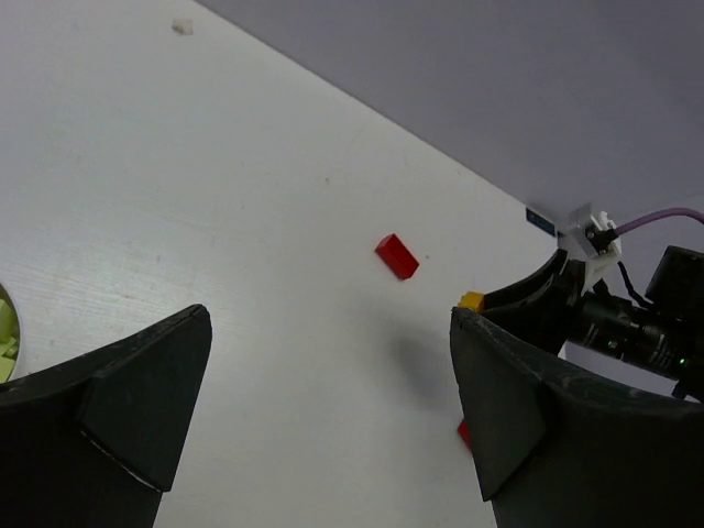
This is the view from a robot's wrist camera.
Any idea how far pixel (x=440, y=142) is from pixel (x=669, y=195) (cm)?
46.0
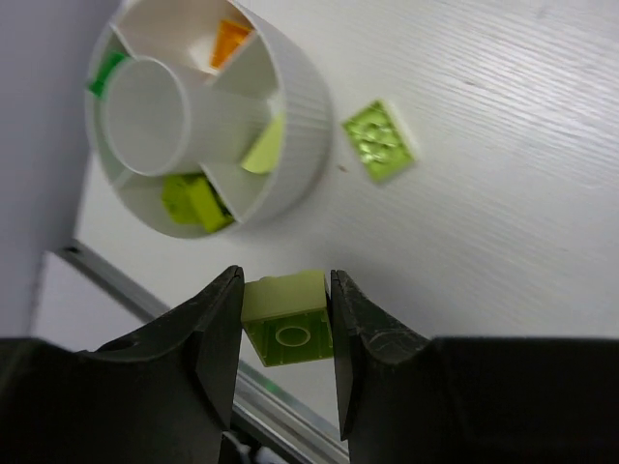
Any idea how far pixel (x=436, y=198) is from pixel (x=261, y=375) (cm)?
23.3
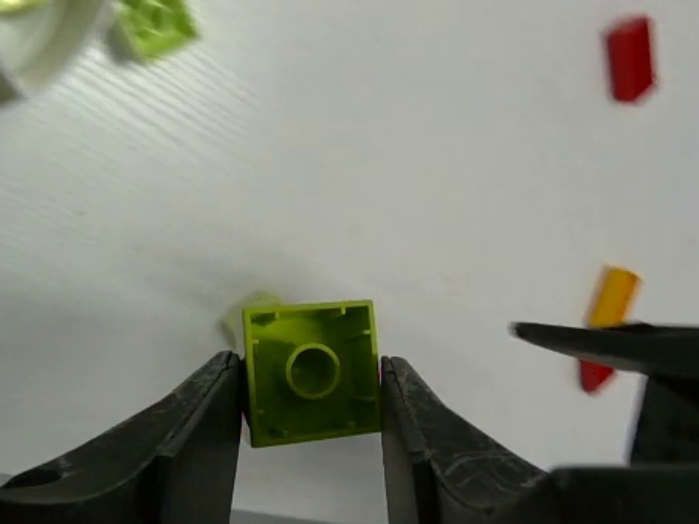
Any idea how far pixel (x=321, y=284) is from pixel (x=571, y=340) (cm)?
20.9
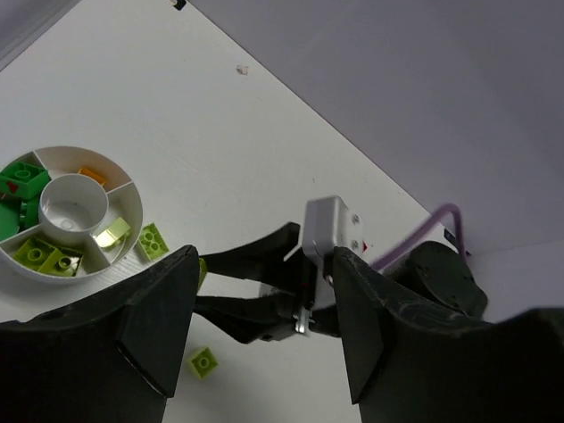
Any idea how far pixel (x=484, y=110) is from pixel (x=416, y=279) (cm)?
58.1
